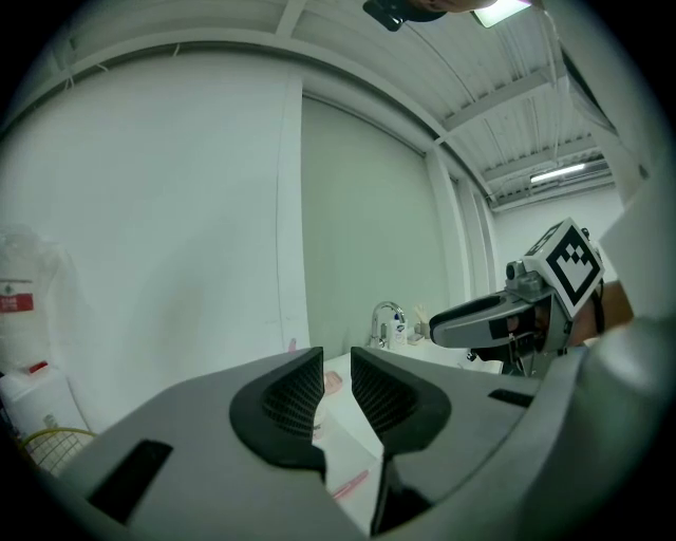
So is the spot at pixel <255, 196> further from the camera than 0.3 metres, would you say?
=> Yes.
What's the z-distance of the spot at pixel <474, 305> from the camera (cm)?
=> 16.7
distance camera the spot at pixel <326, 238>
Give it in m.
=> 0.809
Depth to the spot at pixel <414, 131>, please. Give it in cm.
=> 131.8
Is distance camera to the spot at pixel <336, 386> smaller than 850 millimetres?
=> Yes.
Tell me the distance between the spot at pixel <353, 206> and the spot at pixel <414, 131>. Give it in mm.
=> 1412
